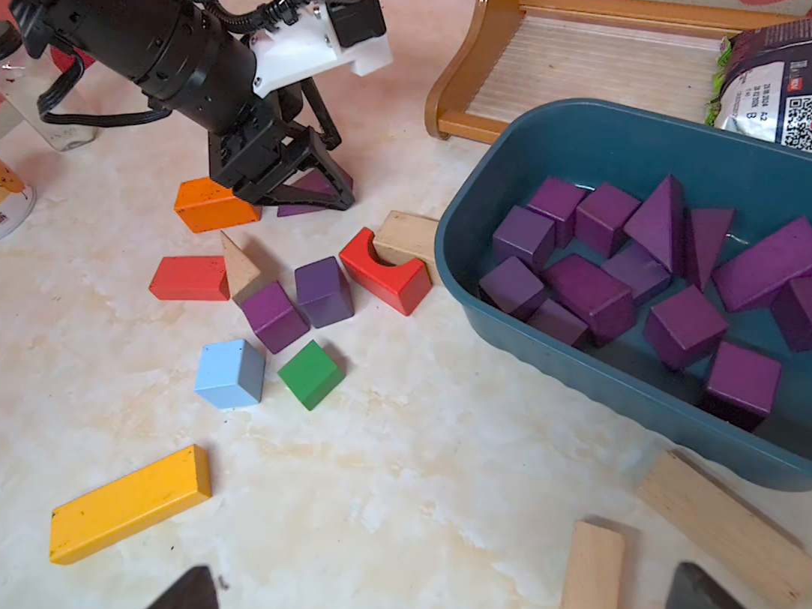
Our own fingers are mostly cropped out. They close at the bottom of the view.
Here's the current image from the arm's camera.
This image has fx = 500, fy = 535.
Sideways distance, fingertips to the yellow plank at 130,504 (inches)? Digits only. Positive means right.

-7.2

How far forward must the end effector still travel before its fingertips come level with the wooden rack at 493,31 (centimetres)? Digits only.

43.6

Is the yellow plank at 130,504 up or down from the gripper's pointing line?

down

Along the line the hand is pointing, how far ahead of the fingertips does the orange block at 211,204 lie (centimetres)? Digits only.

32.6

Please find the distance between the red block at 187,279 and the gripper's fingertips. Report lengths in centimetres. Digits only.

34.6

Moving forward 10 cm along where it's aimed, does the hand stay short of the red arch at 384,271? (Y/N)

Y.

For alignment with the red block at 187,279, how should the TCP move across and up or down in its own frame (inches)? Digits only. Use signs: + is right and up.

-7.5, -2.5

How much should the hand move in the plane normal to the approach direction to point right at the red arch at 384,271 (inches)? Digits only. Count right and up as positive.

-1.5, -1.6

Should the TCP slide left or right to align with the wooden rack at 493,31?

right

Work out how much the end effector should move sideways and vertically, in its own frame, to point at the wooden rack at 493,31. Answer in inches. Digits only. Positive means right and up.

1.8, 3.6

